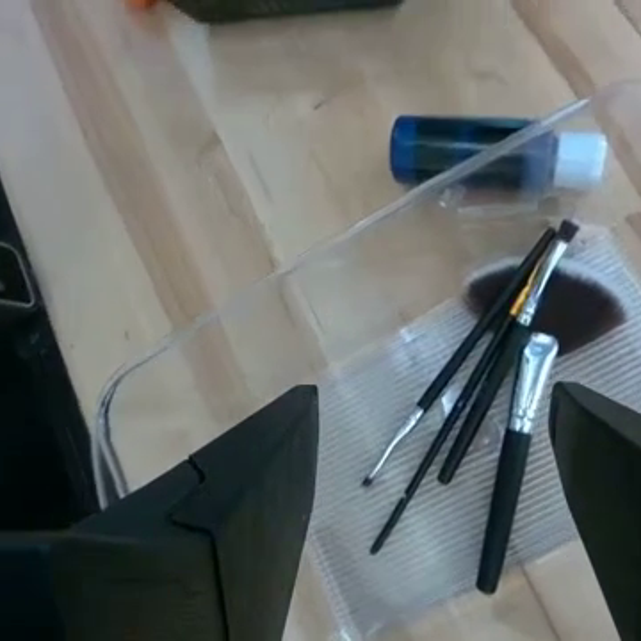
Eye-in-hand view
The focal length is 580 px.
does the blue tube seen at (440, 143) fall within 9 centimeters of gripper tips
(Y/N) N
How far should you strafe to line up with the thin paintbrushes seen at (472, 385)? 2.7 centimeters to the right
Robot, how far forward along the gripper's axis is the thin paintbrushes seen at (472, 385) from your fingertips? ~15.0 centimeters
